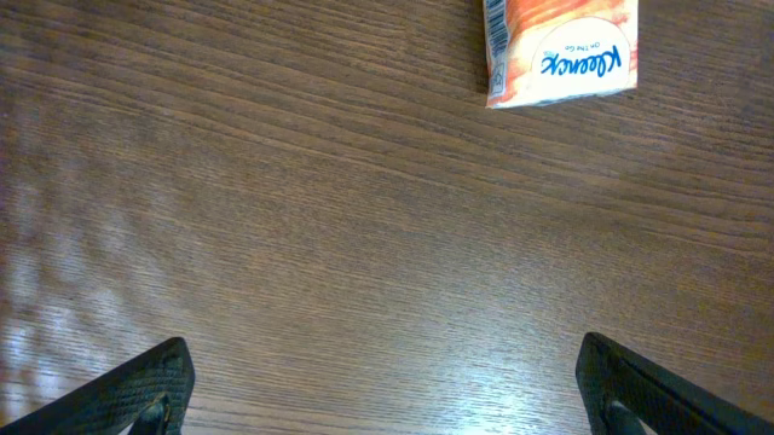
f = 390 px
> You're looking through the wrist camera. How would you move to aim straight at the orange bag at column 560, row 41? (in centimetres) Return JSON. Count right and down as positive.
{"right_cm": 6.3, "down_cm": -6.8}
> if the hand moves 10 cm straight ahead, does it still fall short of the orange bag at column 560, row 41
Return JSON.
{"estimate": false}
